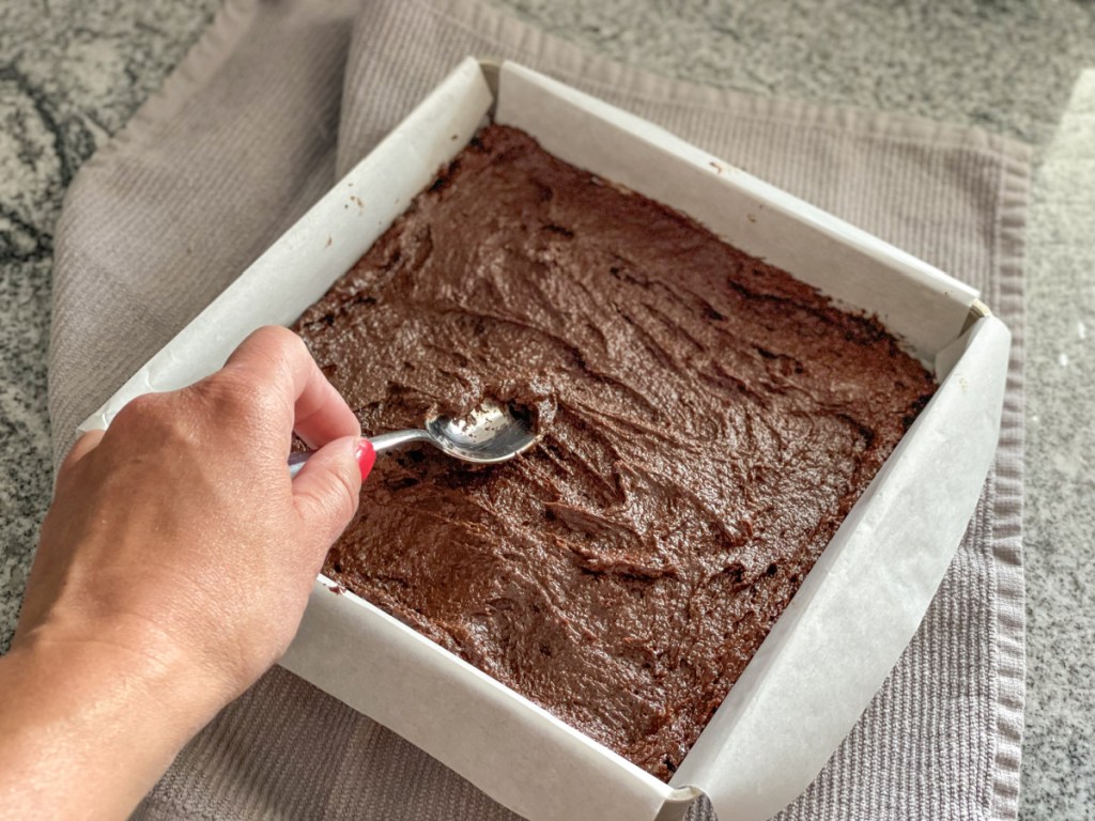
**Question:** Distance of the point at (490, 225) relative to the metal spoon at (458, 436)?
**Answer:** Roughly 4 in.

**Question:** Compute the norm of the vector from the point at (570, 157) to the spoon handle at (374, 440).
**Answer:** Roughly 6 in.

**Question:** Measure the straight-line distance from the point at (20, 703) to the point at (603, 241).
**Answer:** Roughly 11 in.

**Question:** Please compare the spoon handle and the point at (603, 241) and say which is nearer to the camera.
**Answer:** The spoon handle.

